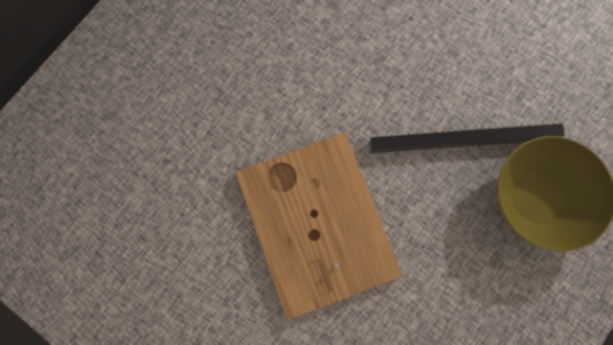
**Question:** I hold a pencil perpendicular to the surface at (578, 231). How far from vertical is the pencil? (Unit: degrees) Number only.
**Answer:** 54

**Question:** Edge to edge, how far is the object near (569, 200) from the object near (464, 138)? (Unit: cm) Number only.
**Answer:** 1.7

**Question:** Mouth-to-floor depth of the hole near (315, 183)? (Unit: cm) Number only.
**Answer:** 0.4

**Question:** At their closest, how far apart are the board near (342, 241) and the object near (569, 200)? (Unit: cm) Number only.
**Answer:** 13.7

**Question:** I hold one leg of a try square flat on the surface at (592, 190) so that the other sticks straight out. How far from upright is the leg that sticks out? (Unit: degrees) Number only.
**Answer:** 54

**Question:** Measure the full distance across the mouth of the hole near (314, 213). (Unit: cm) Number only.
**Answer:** 1.1

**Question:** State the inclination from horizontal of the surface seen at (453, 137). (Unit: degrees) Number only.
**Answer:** 0

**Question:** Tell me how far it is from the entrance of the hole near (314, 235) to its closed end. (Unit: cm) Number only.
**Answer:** 1.3

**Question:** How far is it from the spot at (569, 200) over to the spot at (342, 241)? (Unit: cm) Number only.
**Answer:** 29.3

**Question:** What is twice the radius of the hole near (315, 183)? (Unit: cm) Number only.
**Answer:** 1.3

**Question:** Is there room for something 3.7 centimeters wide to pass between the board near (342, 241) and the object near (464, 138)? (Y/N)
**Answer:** N.

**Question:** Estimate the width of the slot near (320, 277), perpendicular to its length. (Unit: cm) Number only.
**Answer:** 2.0

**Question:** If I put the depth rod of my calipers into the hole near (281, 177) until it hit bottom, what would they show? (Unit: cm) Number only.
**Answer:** 1.3

